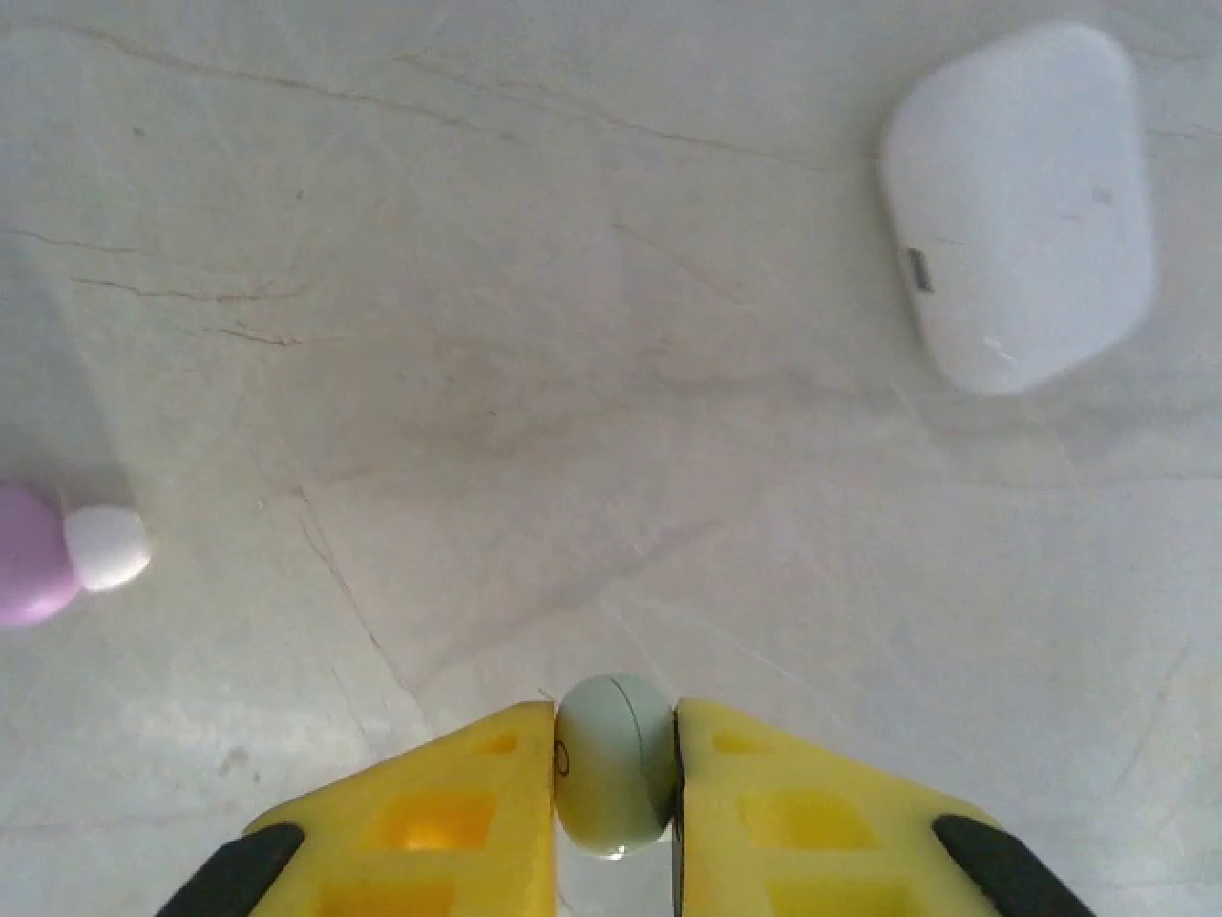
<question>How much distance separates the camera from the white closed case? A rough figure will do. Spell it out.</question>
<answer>Twelve centimetres.</answer>
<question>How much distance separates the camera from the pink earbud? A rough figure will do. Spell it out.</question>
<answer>Ten centimetres.</answer>
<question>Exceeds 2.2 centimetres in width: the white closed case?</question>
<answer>Yes.</answer>
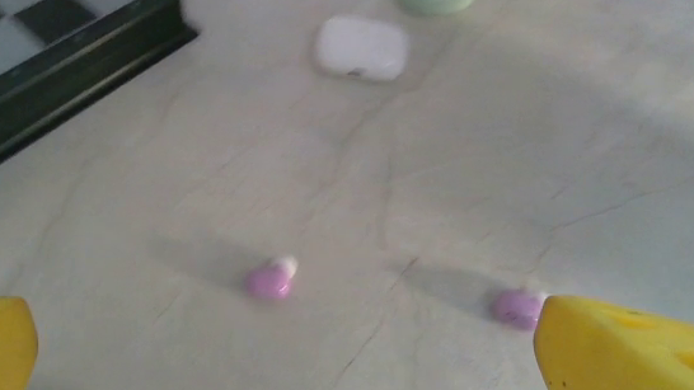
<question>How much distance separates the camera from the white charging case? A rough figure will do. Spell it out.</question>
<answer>Thirty-two centimetres.</answer>
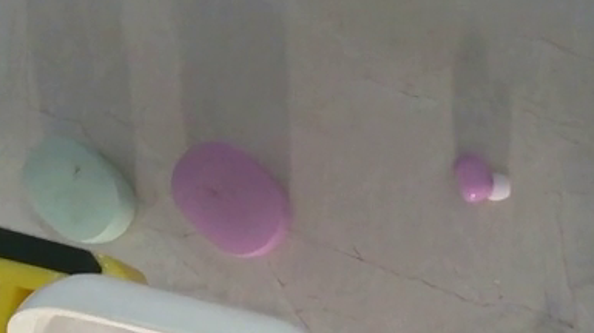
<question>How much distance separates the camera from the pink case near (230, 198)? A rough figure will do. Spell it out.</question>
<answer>Twenty-seven centimetres.</answer>
